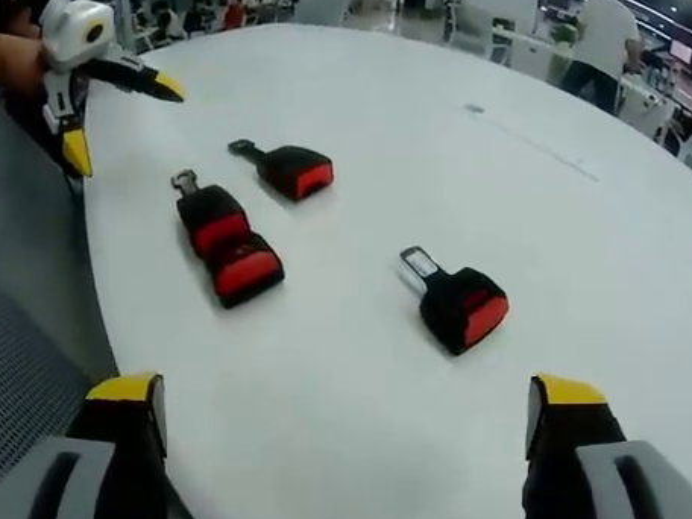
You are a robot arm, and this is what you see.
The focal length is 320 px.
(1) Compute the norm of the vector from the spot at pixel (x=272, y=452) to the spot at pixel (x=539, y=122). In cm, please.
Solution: 76.3 cm
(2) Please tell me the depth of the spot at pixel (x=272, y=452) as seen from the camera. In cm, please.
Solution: 16.1 cm
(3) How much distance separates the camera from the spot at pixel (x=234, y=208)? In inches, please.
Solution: 10.1 in
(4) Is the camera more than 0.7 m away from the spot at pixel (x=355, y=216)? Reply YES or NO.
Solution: NO
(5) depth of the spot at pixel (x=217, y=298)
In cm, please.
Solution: 23.6 cm
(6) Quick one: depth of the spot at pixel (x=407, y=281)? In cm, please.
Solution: 25.9 cm
